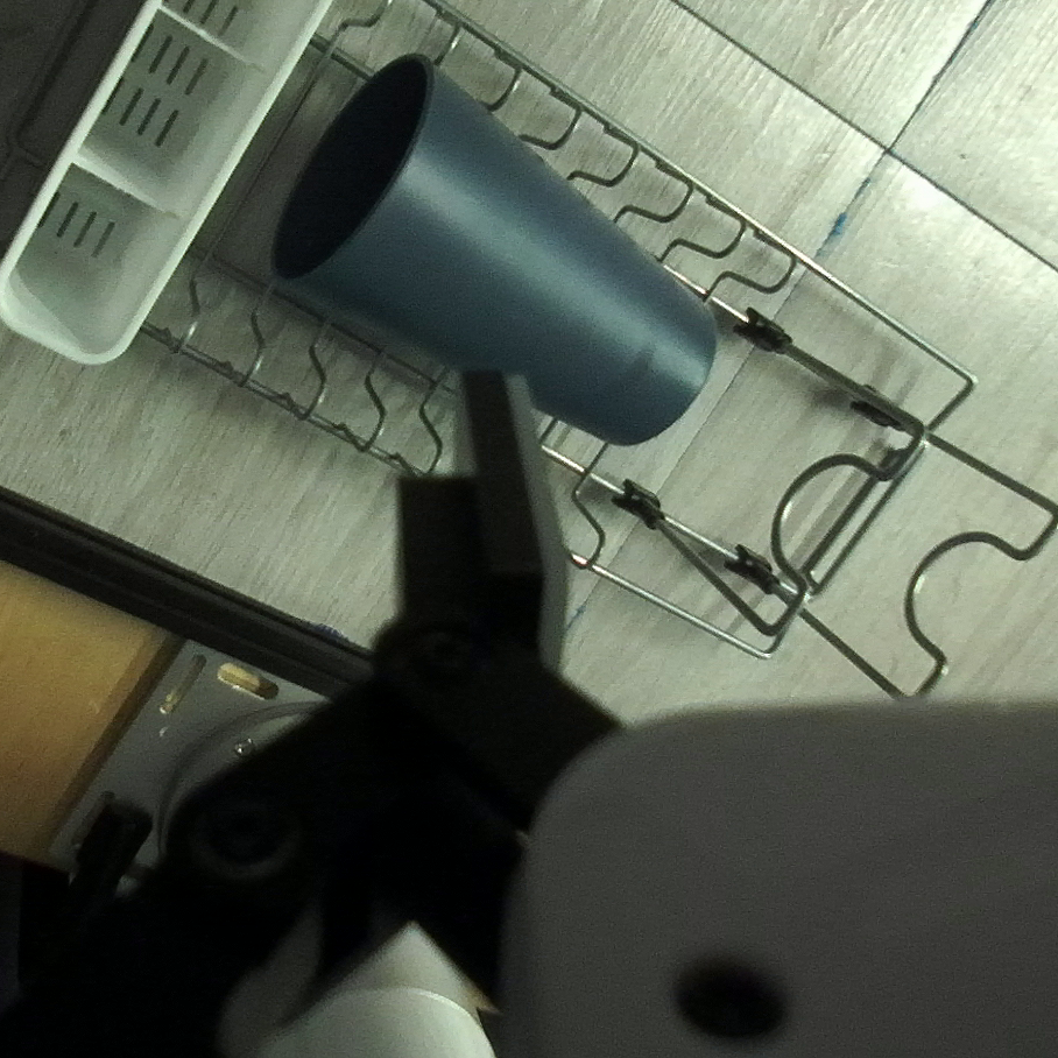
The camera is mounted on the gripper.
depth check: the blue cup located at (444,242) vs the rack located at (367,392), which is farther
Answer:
The rack is further.
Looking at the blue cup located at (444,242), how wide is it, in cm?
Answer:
Probably around 7.1 centimetres.
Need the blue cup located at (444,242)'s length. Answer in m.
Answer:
It measures roughly 0.154 metres.
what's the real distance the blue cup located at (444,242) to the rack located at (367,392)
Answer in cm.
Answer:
Around 12.9 centimetres.
